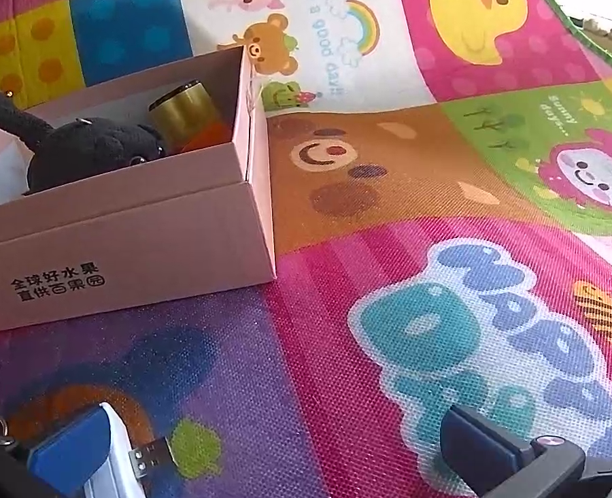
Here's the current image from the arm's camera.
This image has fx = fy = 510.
please estimate depth for pixel (324, 364)
=> 0.183 m
Which is the more faraway one, pixel (149, 318) or pixel (610, 196)?
=> Pixel (610, 196)
For my depth test, please say which of pixel (11, 190) and pixel (281, 43) is the farther object.
=> Pixel (281, 43)
Distance of pixel (149, 318) relative to pixel (11, 190)?
=> 0.204 m
